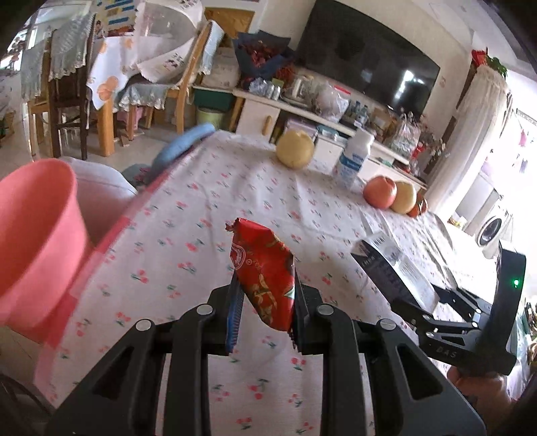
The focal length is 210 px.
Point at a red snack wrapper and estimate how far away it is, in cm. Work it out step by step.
Location: (265, 272)
Endpoints: (237, 278), (295, 270)
Size in the image = √((295 − 237)² + (278 − 270)²) = 59 px
Physical size ≈ 2.9 cm
Distance from the camera = focal length × physical size / size in the image = 210 × 2.9 / 59 = 10.3 cm
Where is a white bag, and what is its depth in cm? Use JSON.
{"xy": [101, 191], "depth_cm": 21.7}
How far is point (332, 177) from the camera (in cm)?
42.6
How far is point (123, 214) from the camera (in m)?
0.206
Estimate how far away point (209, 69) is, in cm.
112.0
